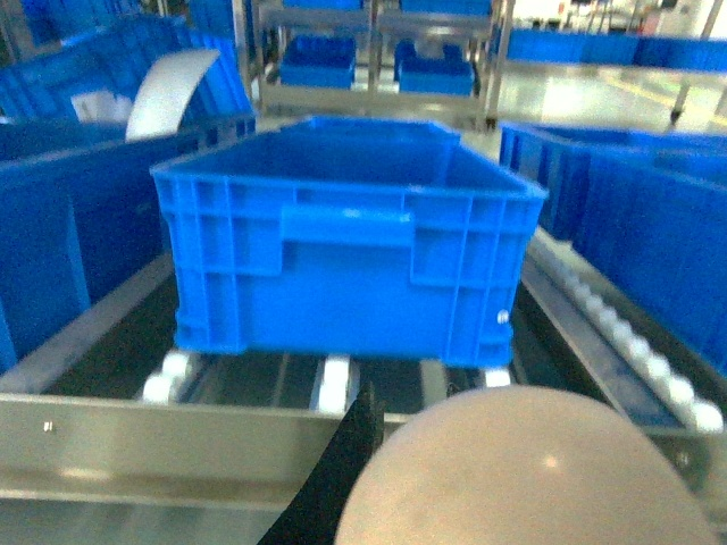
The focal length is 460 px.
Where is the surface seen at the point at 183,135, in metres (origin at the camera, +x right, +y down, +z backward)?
(-0.281, -0.220, -0.677)

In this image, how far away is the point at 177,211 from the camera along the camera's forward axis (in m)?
0.37

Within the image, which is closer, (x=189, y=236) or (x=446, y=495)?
(x=446, y=495)

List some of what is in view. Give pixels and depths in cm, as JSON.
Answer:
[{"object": "beige glossy plastic dustpan-shaped tray", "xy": [527, 471], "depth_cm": 7.2}]

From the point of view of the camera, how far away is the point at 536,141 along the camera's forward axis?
2.919 feet

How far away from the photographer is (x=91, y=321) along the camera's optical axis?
42.3 centimetres

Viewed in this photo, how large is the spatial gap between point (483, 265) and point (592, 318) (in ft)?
0.82

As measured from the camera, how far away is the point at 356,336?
40.8cm

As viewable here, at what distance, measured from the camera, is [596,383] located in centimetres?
39.8

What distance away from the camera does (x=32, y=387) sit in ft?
1.13

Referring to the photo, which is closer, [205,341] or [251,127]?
[205,341]

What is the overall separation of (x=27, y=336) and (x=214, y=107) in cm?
62.8

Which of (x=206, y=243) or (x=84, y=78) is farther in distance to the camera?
(x=84, y=78)

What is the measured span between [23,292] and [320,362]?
0.26 metres

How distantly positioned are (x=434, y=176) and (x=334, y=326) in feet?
1.39

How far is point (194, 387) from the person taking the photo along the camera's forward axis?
1.393 feet

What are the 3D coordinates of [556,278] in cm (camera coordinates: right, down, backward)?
(24.2, -0.7, -60.8)

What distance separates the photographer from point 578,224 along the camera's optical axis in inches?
30.26
